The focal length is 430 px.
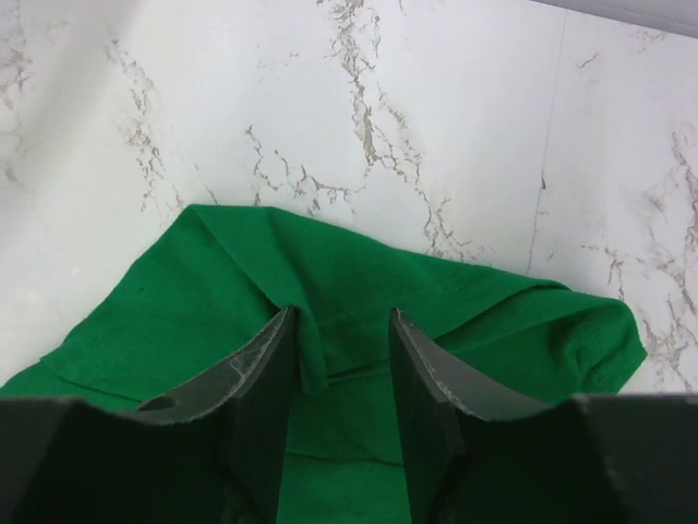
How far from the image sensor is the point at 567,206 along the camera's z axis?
183mm

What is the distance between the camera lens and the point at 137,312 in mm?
164

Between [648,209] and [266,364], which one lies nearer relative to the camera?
[266,364]

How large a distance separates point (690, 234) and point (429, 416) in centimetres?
17.6

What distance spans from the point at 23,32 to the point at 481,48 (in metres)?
0.210

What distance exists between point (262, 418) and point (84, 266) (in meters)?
0.127

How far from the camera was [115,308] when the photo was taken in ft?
0.541

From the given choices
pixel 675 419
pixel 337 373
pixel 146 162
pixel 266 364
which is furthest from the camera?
pixel 146 162

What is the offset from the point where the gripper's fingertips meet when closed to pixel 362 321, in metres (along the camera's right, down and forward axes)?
(0.008, 0.002, 0.016)

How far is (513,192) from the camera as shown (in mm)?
184

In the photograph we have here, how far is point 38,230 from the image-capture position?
0.175 metres

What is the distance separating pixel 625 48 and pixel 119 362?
26.0 cm

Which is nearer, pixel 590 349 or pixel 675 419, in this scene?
pixel 675 419

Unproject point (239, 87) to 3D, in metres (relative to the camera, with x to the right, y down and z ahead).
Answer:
(-0.048, -0.078, 0.190)

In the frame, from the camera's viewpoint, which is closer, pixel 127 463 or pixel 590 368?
pixel 127 463

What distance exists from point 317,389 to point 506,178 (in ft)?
0.390

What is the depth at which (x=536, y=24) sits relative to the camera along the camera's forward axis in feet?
0.657

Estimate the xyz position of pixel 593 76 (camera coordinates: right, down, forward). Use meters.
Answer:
(0.115, -0.086, 0.196)

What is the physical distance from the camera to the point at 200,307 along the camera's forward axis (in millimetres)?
166

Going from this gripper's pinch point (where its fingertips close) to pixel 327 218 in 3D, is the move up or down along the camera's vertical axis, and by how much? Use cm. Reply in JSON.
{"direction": "up", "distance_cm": 3.9}

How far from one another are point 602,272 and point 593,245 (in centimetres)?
1.2

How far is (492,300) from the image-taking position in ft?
0.540

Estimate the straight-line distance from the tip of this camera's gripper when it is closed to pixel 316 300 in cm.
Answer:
2.0

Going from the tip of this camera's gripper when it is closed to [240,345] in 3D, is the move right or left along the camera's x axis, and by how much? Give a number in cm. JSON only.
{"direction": "left", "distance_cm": 3.9}

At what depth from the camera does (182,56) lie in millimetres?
192

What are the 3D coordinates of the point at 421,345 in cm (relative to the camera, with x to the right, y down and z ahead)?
(1.9, 2.1, 10.8)

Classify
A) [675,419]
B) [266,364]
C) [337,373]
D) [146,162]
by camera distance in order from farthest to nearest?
[146,162] → [337,373] → [266,364] → [675,419]
